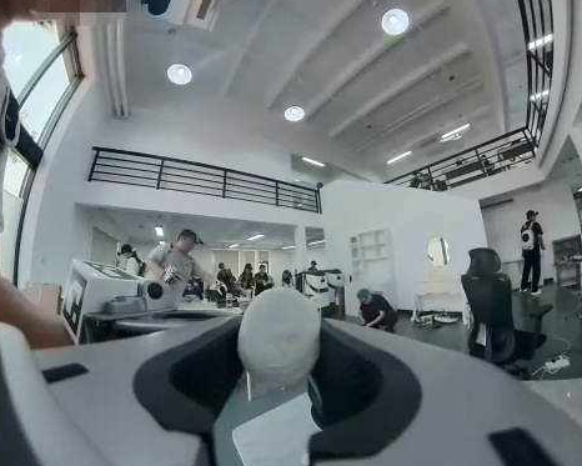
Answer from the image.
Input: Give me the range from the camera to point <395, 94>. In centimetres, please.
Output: It's about 451.4 centimetres away.
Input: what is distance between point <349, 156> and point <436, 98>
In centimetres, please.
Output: roughly 405.4 centimetres
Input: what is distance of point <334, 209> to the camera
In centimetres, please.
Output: I'd estimate 568.7 centimetres.
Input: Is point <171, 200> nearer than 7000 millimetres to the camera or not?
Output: yes
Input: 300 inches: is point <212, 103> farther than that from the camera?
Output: no
